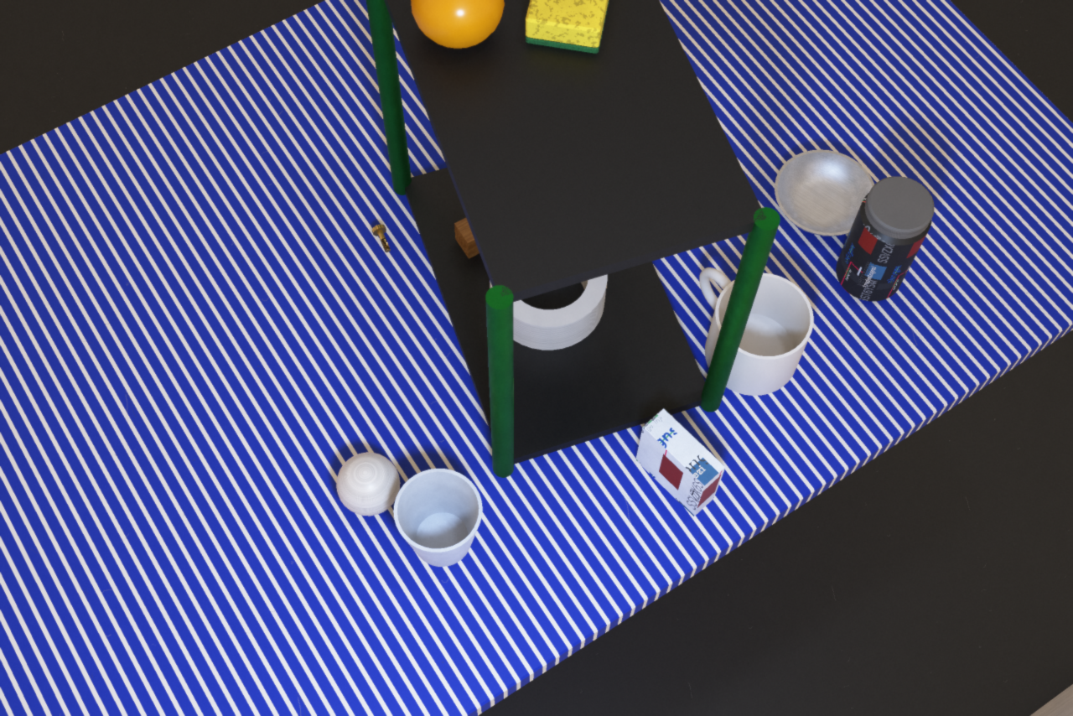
### How far off is the surface at (673,7) from whoever took this picture?
~1.50m

### Distance of the mug located at (763,334) from the lens?
~1.32m

### how far the bolt located at (380,233) from the bowl located at (821,191)
~0.45m

### What's the camera's distance to the bolt located at (380,233)?
~1.35m

### Check whether the distance from the camera to the jar located at (884,238) is below 0.6m. Write 1 for yes and 0 for no.
0

